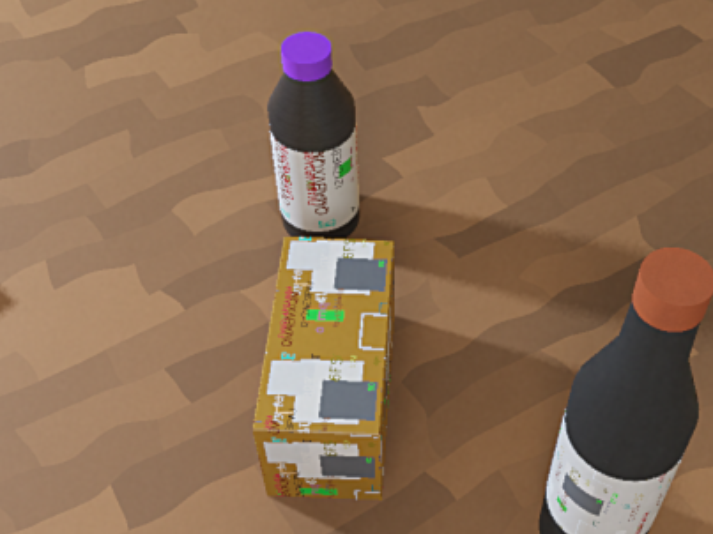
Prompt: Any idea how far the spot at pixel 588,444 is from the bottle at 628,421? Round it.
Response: Approx. 3 cm.

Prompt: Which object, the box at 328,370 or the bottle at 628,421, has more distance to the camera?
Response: The box.

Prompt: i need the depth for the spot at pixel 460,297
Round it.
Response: Approx. 68 cm.

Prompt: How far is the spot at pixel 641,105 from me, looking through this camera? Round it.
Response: Approx. 79 cm.

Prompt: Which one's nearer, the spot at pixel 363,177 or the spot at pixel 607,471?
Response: The spot at pixel 607,471.

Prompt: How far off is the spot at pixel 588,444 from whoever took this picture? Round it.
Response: Approx. 46 cm.

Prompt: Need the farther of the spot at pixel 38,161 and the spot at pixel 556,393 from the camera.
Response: The spot at pixel 38,161.

